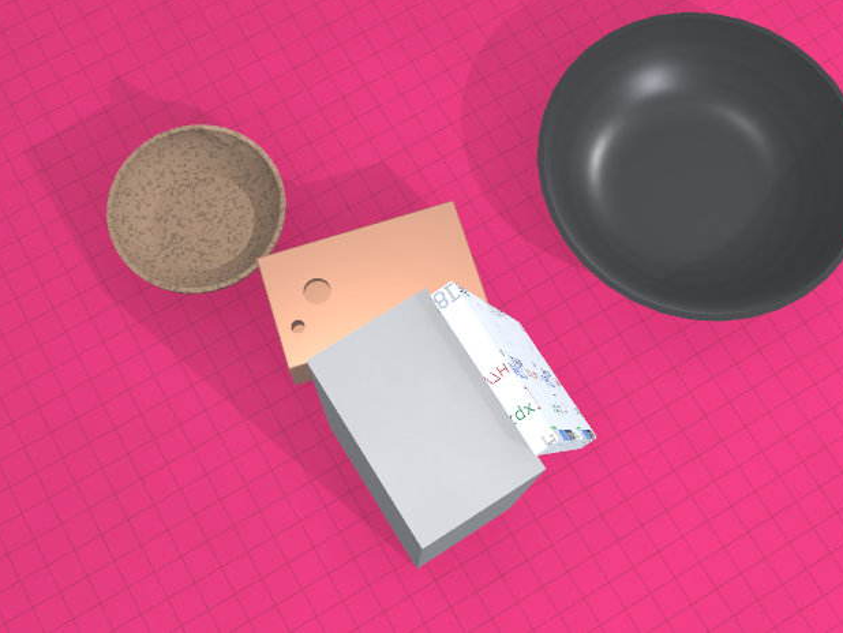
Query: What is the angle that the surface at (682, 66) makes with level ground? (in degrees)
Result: 41
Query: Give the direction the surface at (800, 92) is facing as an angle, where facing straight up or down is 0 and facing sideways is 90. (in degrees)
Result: 55
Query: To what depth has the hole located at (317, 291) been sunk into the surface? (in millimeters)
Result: 5
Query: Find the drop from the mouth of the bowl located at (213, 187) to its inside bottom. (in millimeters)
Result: 20
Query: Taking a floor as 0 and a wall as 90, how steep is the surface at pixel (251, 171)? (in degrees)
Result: 47
